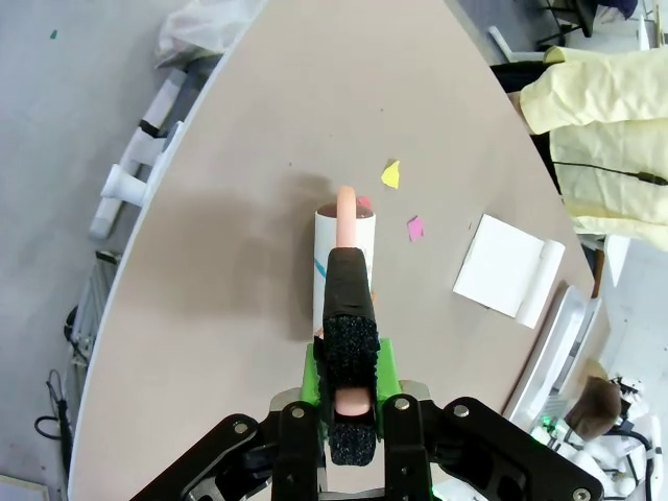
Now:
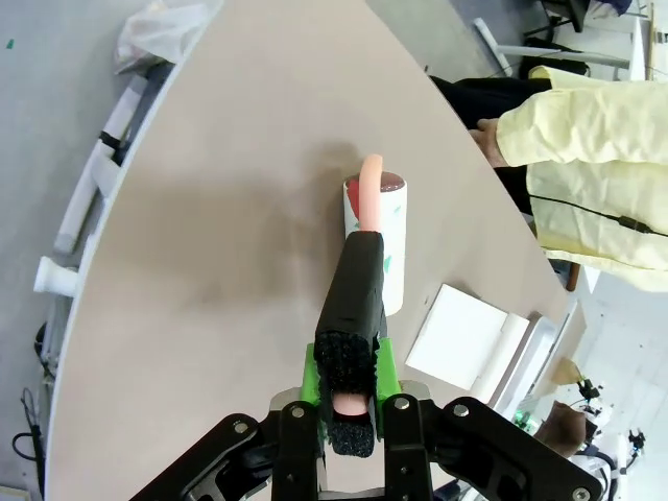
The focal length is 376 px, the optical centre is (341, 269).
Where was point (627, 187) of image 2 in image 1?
[642, 144]
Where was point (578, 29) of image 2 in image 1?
[588, 34]
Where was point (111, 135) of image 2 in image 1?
[150, 123]
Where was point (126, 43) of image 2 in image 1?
[168, 36]
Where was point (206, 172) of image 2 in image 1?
[301, 56]
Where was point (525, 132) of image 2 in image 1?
[545, 98]
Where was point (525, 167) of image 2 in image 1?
[548, 134]
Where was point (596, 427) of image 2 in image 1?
[629, 404]
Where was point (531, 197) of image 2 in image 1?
[556, 164]
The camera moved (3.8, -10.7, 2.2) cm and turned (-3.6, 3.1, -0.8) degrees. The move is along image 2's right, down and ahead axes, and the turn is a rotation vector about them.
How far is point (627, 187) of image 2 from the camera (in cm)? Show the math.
In image 1: (642, 144)
Lens distortion: too large to triangulate
Depth ≈ 46.9 cm
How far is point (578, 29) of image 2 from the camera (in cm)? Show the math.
In image 1: (588, 34)
Lens distortion: too large to triangulate
Depth ≈ 174.4 cm
